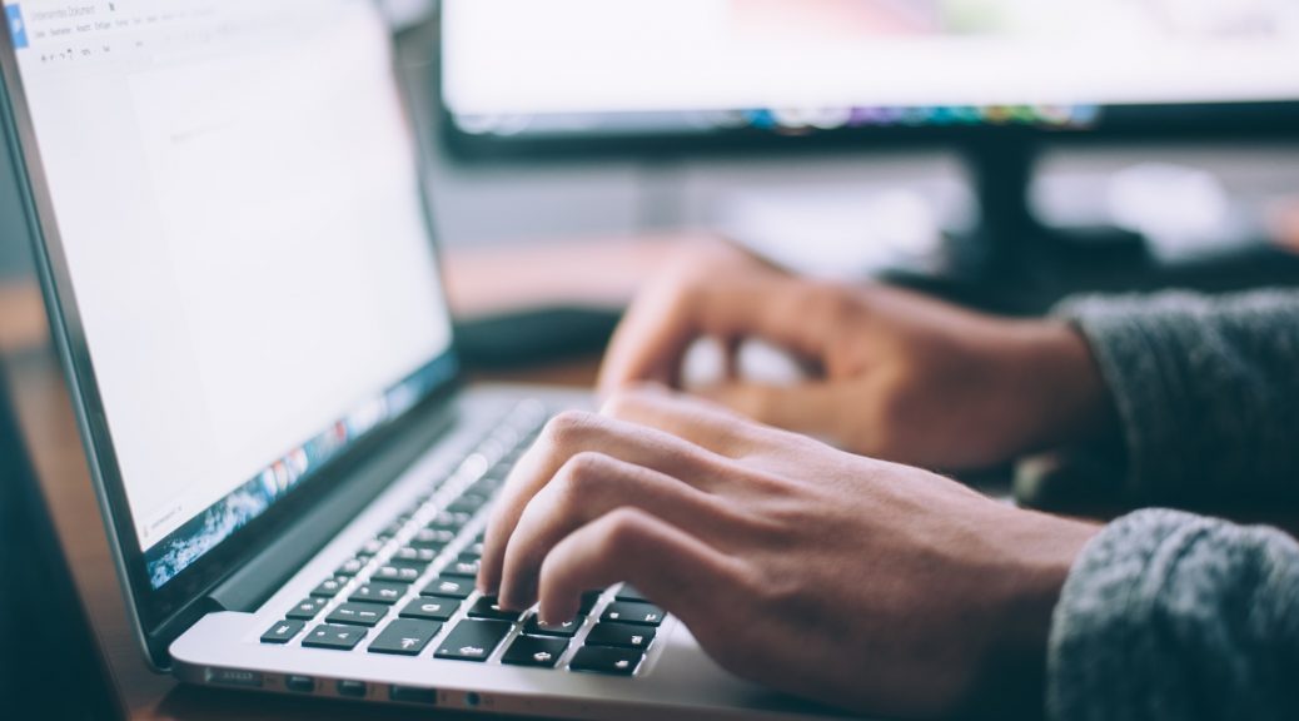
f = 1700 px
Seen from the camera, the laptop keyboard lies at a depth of 48.3 centimetres.
